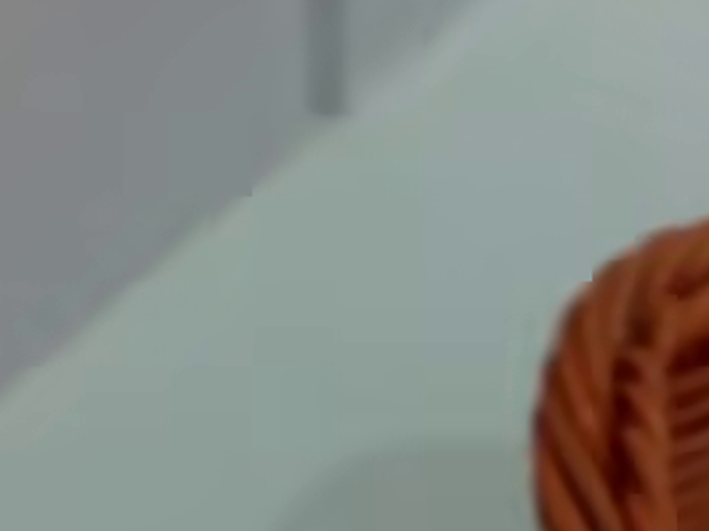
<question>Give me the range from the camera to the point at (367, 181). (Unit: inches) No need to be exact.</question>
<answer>Roughly 15 inches.</answer>
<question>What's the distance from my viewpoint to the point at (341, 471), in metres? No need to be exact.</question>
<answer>Looks like 0.35 metres.</answer>
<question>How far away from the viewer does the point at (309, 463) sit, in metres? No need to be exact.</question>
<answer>Roughly 0.35 metres from the viewpoint.</answer>
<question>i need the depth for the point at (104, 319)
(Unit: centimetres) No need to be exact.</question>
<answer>Depth: 37 centimetres.</answer>
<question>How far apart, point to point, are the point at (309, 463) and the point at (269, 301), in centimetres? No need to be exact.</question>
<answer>I get 4 centimetres.</answer>
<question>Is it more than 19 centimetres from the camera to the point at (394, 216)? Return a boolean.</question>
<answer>true</answer>
